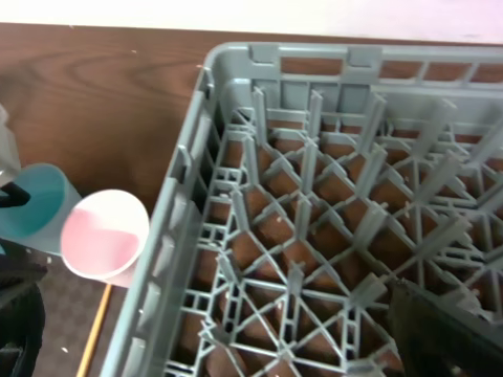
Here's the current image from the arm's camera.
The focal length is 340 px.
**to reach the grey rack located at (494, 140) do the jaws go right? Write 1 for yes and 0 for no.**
1

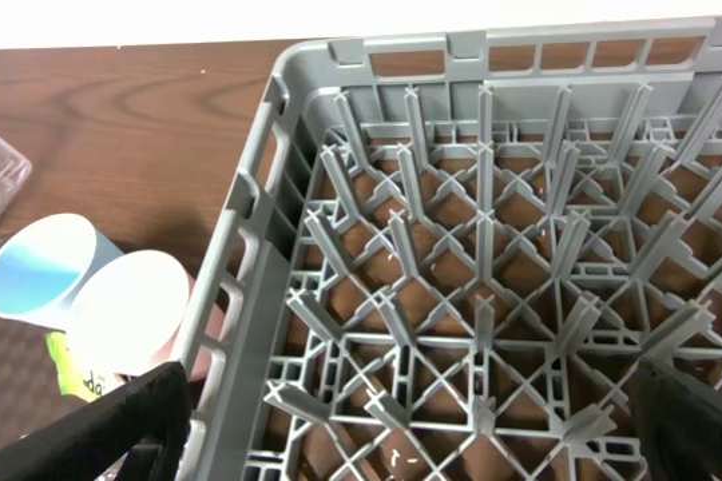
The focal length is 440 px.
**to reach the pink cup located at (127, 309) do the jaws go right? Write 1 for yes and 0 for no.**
0

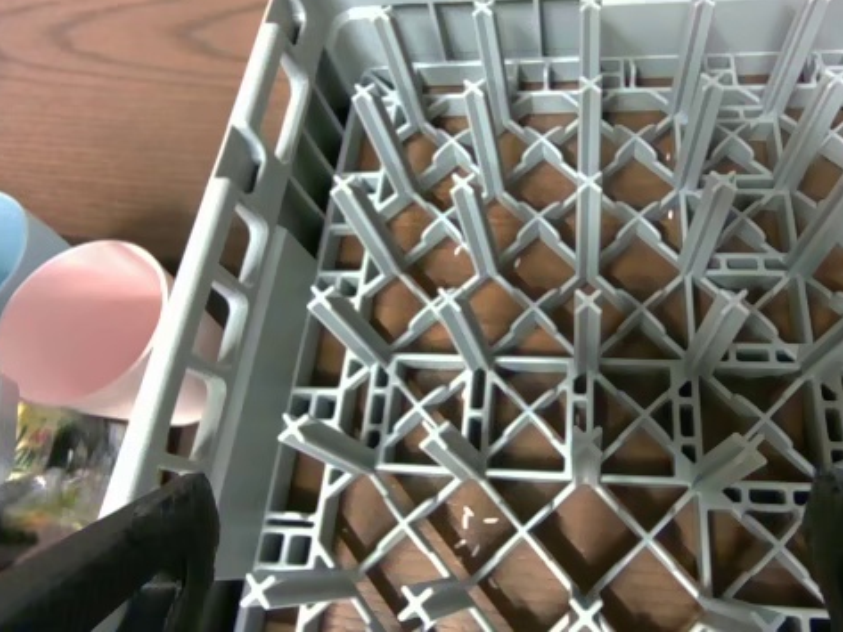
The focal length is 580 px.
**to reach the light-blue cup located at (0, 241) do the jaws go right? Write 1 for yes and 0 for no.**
0

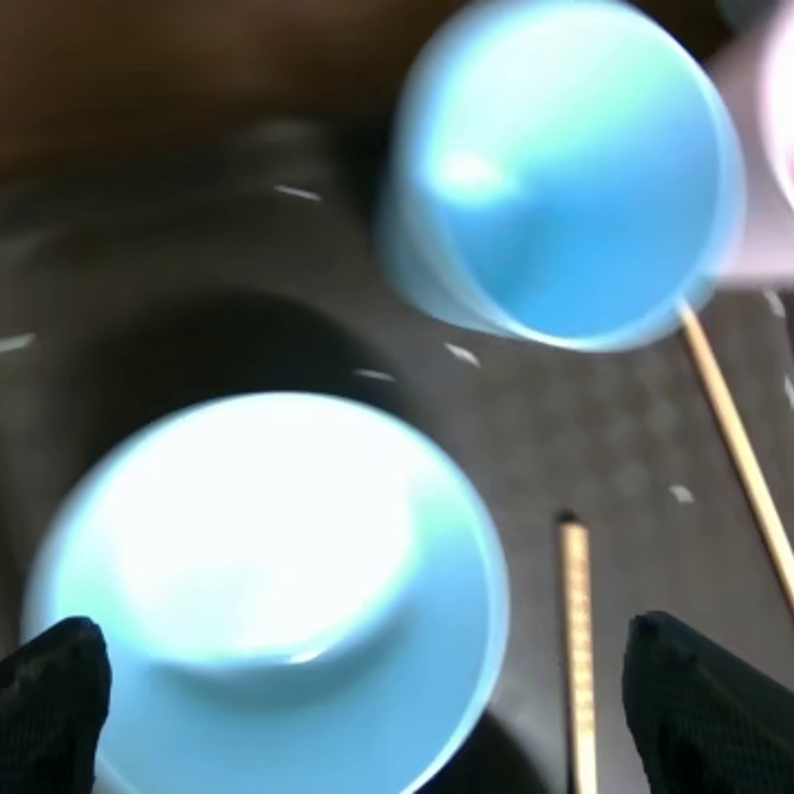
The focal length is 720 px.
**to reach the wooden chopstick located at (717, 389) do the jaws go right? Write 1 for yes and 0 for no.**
1

